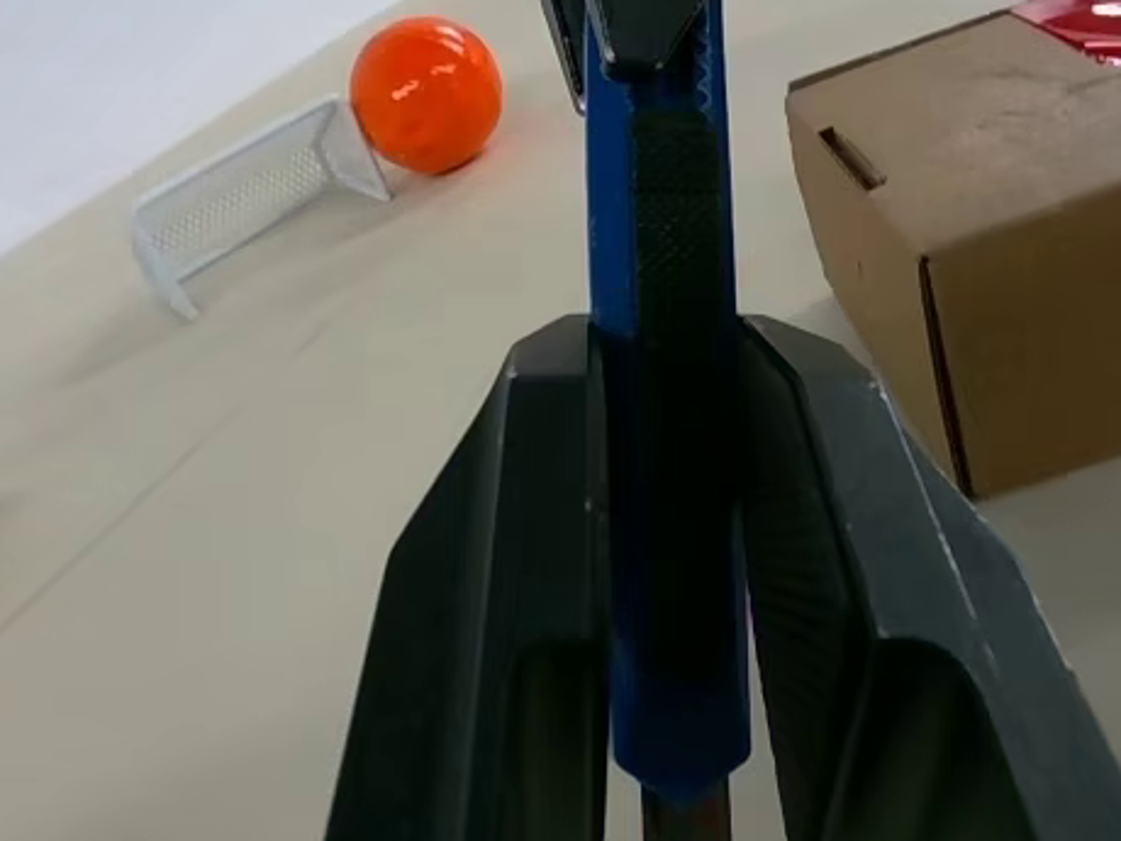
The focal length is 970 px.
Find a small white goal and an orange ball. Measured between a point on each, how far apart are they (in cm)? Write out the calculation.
Small white goal: pixel (254, 201), depth ≈ 43.4 cm
Orange ball: pixel (425, 96), depth ≈ 42.1 cm
Difference in the image plane ≈ 9.1 cm
Depth difference = 43.4 - 42.1 = 1.3 cm
Distance = √(difference in the image plane² + depth difference²) = √(9.1² + 1.3²) = 9.2 cm
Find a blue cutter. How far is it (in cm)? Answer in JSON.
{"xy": [654, 325], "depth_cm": 8.5}
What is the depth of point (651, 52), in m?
0.092
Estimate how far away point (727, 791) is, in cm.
8.8
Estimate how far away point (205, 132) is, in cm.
68.5
